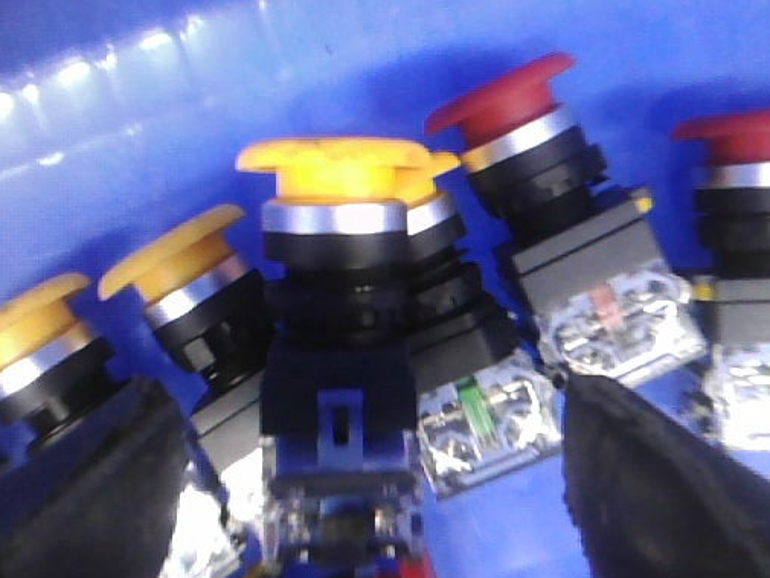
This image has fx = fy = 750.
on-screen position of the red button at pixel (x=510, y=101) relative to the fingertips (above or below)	above
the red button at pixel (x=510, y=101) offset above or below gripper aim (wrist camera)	up by 48mm
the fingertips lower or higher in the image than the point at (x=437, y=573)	higher
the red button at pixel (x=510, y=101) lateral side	right
